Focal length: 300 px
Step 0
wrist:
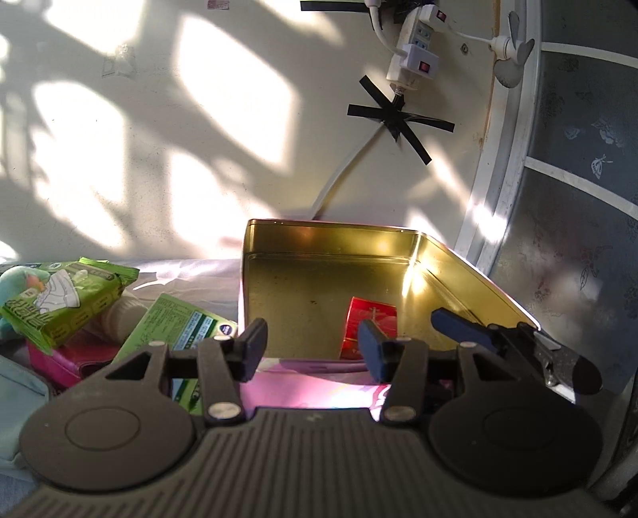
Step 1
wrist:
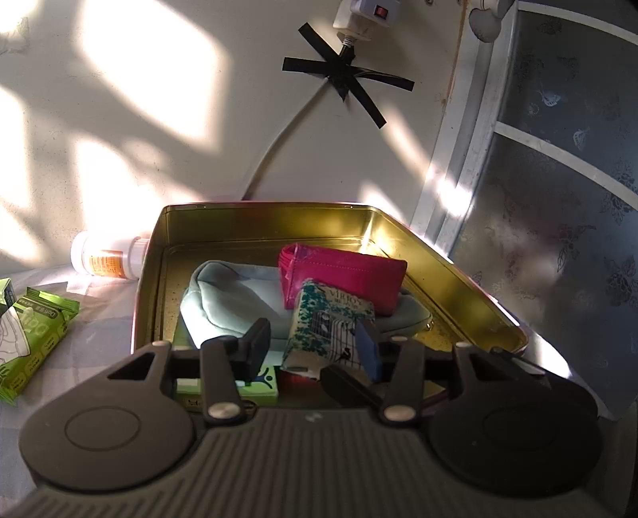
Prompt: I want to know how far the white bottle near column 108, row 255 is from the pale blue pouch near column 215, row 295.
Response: I'd say 0.178 m.

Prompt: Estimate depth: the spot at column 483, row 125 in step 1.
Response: 0.455 m or so.

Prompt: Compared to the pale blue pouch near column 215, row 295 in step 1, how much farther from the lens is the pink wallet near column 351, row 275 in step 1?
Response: Approximately 0.041 m.

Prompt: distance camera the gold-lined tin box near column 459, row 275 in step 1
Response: That's 0.295 m.

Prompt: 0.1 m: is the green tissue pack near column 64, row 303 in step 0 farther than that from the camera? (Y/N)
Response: Y

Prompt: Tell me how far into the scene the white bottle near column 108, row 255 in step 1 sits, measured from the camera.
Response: 0.271 m.

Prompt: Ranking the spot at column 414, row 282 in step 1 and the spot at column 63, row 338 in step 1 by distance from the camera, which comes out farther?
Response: It would be the spot at column 414, row 282 in step 1.

